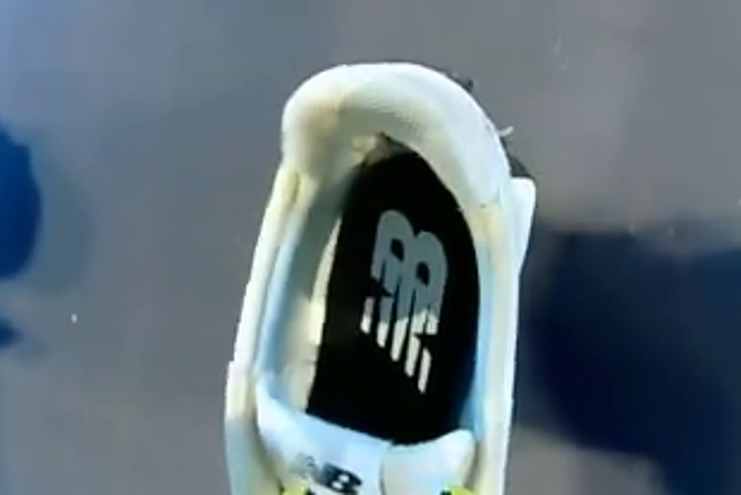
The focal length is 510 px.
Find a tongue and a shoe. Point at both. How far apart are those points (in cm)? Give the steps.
Tongue: pixel (376, 486), depth ≈ 11.0 cm
Shoe: pixel (376, 333), depth ≈ 18.1 cm
Offset in the image plane ≈ 3.0 cm
Depth offset = 18.1 - 11.0 = 7.1 cm
Total distance = √(offset in the image plane² + depth offset²) = √(3.0² + 7.1²) = 7.7 cm
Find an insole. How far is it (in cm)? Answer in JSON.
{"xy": [402, 285], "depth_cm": 17.6}
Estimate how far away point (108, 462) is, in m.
0.247
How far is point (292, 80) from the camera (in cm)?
21.7
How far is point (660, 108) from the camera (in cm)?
19.4
